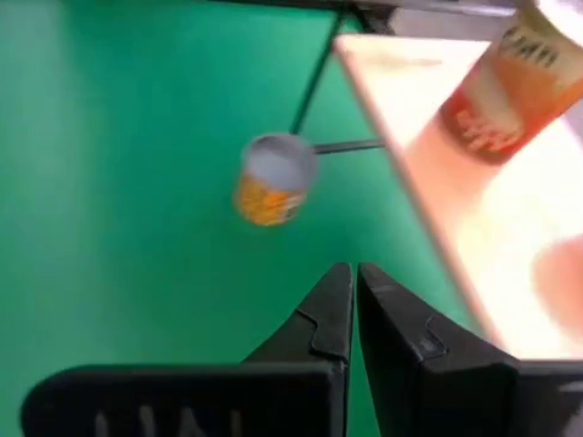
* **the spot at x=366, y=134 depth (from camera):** 18.7 inches
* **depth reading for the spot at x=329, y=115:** 18.7 inches
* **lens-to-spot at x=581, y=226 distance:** 10.8 inches
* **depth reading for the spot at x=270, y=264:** 14.0 inches
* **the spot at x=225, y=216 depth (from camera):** 14.5 inches
